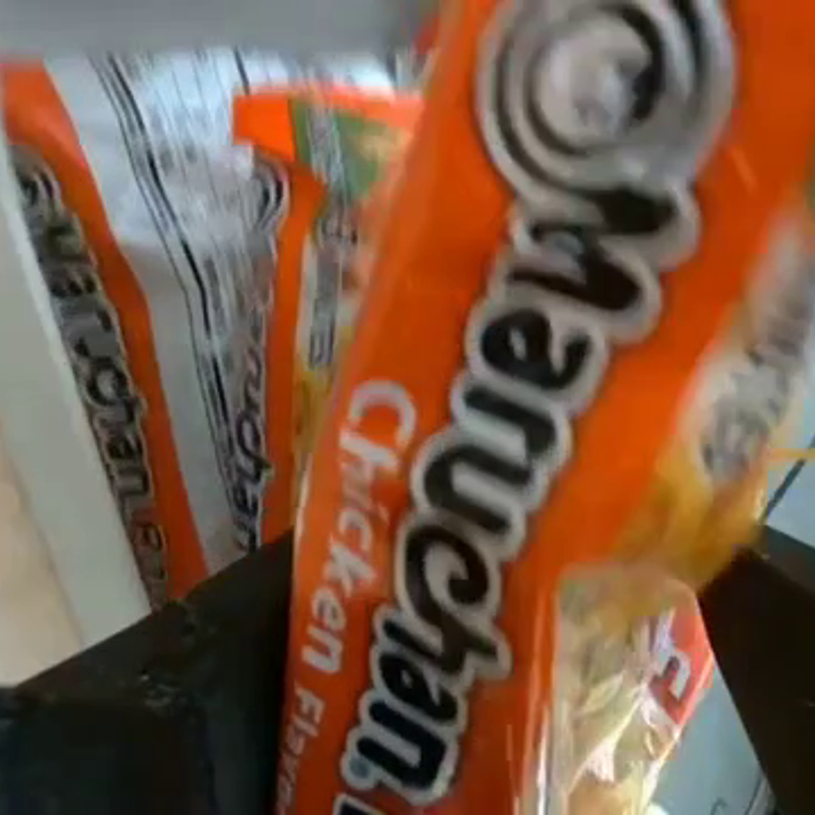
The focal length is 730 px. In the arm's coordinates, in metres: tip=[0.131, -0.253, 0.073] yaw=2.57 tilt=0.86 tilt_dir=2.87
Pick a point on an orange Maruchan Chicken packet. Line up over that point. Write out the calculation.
Orange Maruchan Chicken packet: pixel (578, 431)
Spot straight below the gripper: (220, 460)
Error right in the picture ≈ -0.031 m (measured in the arm's xy plane; from this camera angle, the point appears right of the landing spot)
Error up in the picture ≈ 0.023 m
Picture right, in the arm's axes = (cos(yaw), sin(yaw)) = (cos(2.57), sin(2.57)) = (-0.841, 0.541)
Picture up, in the arm's axes = (-sin(yaw), cos(yaw)) = (-0.541, -0.841)
Move = error right × picture right + error up × picture up = -0.031 × (-0.841, 0.541) + 0.023 × (-0.541, -0.841) = (0.014, -0.036) m
Goal = tip + move = (0.131, -0.253) + (0.014, -0.036) = (0.145, -0.289) m
Distance to move = √(0.014² + (-0.036)²) = 0.039 m
Already lined up (within 0.02 m)? 0.039 ≥ 0.02, so no
